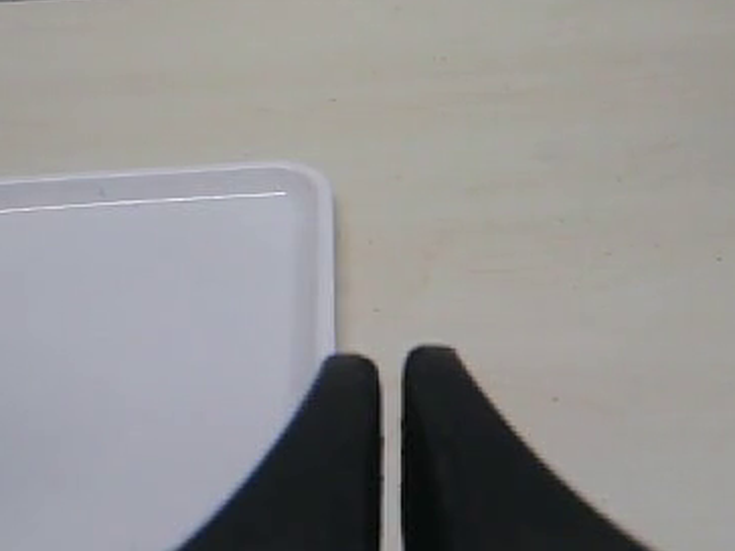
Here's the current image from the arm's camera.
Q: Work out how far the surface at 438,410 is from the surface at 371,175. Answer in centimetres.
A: approximately 39.0 cm
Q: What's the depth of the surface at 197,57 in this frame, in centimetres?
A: approximately 59.5 cm
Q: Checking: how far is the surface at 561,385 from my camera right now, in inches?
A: approximately 14.6 in
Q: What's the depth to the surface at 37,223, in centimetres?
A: approximately 46.7 cm
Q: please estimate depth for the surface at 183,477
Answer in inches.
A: approximately 13.7 in
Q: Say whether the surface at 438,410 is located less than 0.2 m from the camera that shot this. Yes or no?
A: yes
